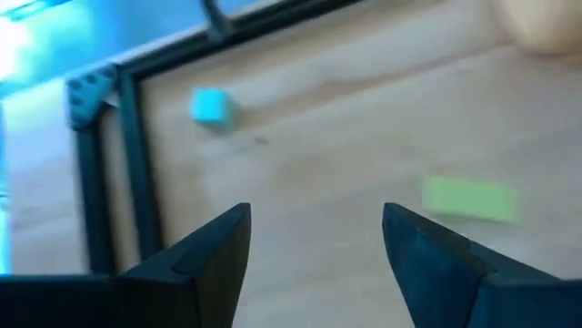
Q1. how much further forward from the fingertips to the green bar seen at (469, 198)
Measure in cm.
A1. 13.8 cm.

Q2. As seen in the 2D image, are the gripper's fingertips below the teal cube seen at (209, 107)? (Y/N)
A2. Y.

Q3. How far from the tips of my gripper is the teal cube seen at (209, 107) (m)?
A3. approx 0.216 m

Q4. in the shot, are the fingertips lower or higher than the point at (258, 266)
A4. Higher.

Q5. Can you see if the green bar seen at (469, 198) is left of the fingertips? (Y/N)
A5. N

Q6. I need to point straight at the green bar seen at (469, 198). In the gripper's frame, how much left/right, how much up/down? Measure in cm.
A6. Right 14.6 cm / down 5.9 cm.

